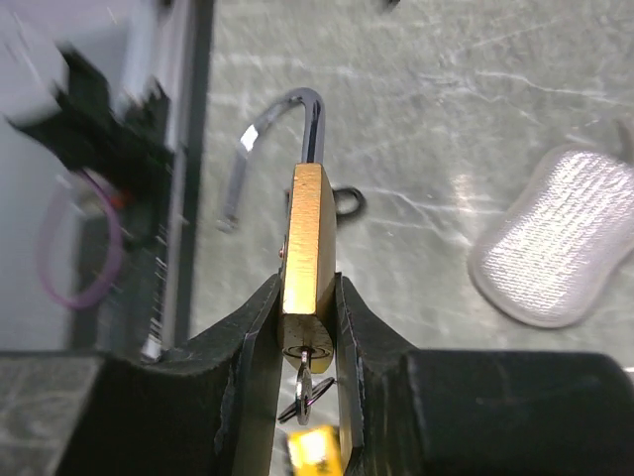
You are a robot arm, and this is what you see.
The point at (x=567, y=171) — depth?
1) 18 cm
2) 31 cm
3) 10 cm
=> 2
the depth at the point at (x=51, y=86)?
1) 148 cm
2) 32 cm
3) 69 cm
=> 2
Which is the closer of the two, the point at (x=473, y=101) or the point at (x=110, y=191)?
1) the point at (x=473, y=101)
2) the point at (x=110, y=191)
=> 1
